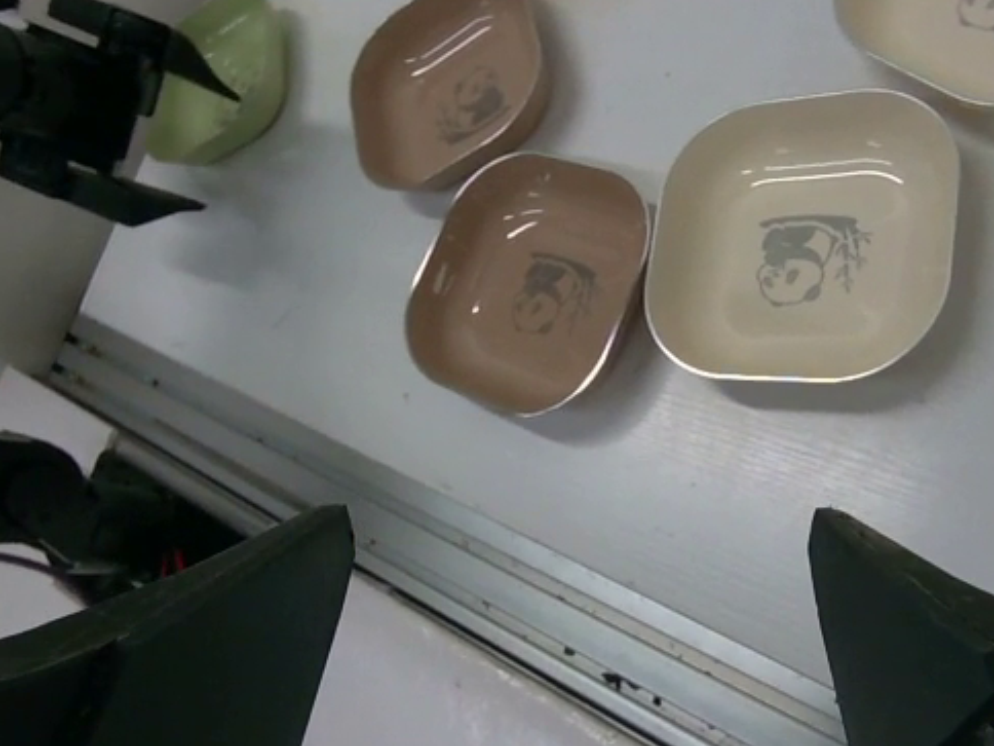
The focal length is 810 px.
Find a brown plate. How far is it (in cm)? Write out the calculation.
Pixel: (528, 284)
Edge pixels: (477, 399), (583, 165)
Size in the image = sqrt((583 - 477)^2 + (399 - 165)^2) = 257 px
Actual size: about 14.5 cm
Depth = focal length * actual size / size in the image = 810 * 14.5 / 257 = 45.7 cm
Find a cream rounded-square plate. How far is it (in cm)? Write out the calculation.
Pixel: (806, 214)
Edge pixels: (801, 99), (801, 381)
Size in the image = 381 - 99 = 282 px
Actual size: about 13.9 cm
Depth = focal length * actual size / size in the image = 810 * 13.9 / 282 = 39.9 cm
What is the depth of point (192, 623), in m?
0.093
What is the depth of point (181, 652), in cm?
9.1
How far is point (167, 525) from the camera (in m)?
0.563
